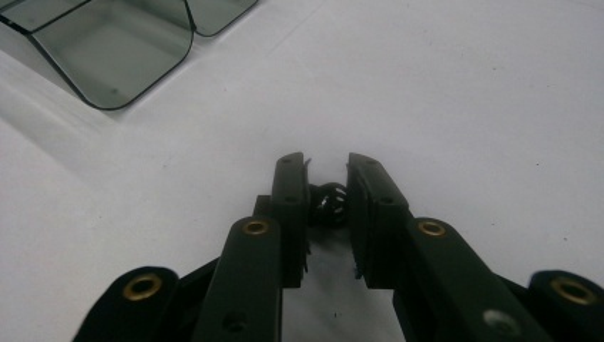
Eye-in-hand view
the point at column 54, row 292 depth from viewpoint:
0.099 m.
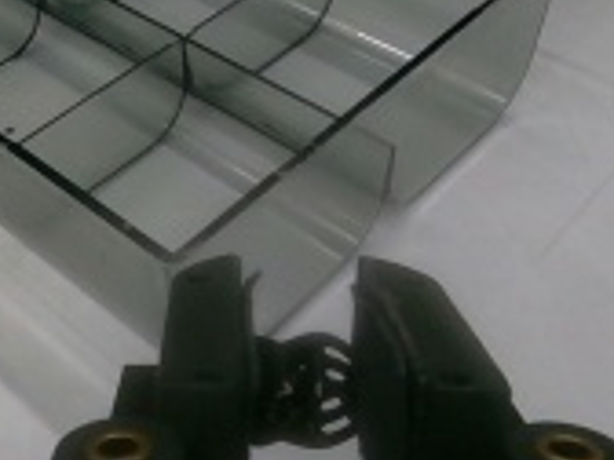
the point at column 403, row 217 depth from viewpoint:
0.189 m.
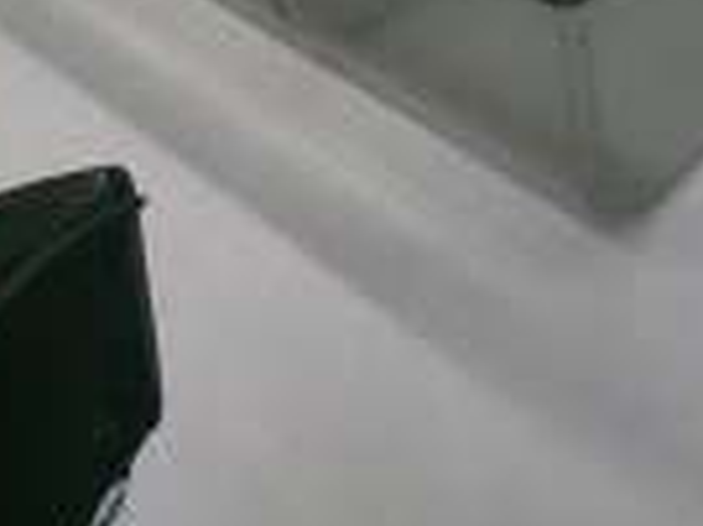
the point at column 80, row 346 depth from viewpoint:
0.083 m.
